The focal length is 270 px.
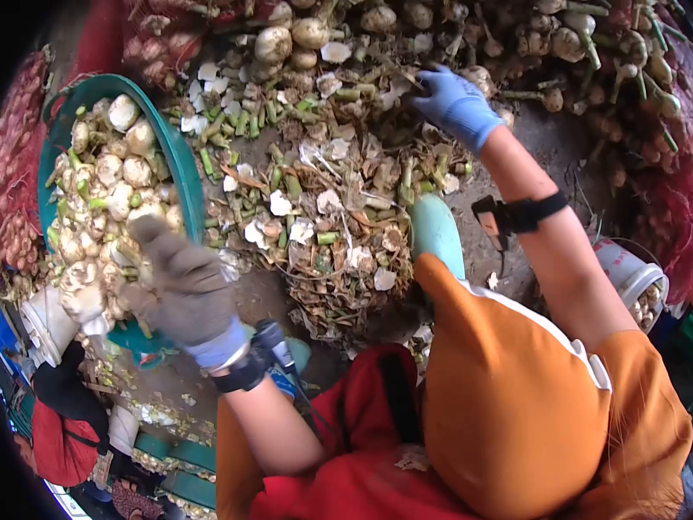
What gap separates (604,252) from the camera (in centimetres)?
34.6

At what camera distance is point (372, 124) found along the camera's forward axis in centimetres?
37.1

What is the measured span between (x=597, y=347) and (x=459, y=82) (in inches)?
12.77

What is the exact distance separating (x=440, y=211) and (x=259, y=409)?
1.311ft

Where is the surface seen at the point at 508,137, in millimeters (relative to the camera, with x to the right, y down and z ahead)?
(178, -140, 235)

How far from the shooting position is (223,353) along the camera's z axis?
253 millimetres

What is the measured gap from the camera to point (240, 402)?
26.3 cm

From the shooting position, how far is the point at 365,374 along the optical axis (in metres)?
0.396

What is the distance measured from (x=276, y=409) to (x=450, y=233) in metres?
0.382

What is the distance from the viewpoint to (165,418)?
0.852 metres

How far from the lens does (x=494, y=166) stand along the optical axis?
24.5 cm

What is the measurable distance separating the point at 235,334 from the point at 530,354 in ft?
0.902

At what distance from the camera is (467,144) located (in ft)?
0.852

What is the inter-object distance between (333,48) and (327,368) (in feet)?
2.227

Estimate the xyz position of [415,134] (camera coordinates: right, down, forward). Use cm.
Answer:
(10.5, -20.0, 37.7)

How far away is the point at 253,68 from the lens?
31.1 centimetres

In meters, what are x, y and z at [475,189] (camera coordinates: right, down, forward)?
(0.232, -0.130, 0.432)
